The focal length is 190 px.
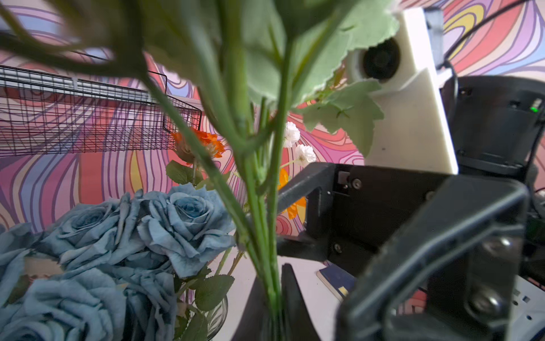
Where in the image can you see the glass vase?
(219, 313)

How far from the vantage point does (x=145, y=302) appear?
5.78 inches

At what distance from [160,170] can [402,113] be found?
65.5 centimetres

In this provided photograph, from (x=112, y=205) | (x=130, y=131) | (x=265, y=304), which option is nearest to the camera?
(x=265, y=304)

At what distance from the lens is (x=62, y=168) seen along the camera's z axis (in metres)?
0.42

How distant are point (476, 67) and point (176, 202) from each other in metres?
0.73

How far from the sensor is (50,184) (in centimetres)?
40.8

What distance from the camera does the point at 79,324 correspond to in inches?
4.48

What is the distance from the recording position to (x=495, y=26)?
1.513ft

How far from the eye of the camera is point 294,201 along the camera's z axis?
118 mm

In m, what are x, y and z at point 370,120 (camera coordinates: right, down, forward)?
(0.060, -0.027, 0.118)

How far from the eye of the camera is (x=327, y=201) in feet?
0.46

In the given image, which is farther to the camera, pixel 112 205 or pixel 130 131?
pixel 130 131

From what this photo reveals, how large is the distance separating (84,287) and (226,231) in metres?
0.10

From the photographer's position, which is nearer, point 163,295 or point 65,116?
point 163,295

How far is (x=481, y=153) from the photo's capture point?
13.3 centimetres

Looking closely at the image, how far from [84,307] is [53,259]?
0.05 meters

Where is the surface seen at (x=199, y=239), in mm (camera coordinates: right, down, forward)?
(-66, 59, 168)
